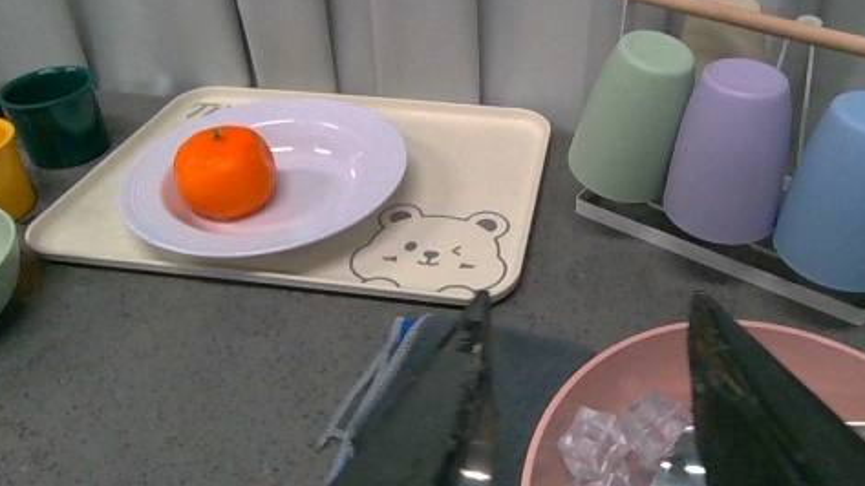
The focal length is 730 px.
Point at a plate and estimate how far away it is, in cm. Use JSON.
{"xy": [341, 156], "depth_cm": 66.1}
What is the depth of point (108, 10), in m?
0.756
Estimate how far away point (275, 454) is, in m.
0.402
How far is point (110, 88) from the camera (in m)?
0.803
